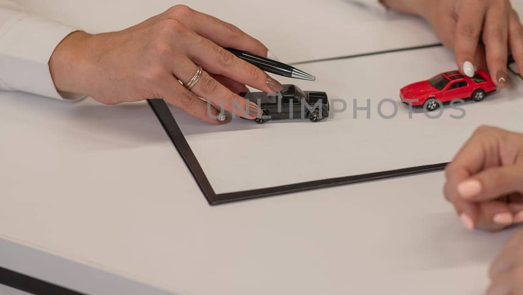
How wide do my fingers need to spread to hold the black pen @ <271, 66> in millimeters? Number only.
10
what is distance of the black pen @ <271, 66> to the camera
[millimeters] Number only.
1066
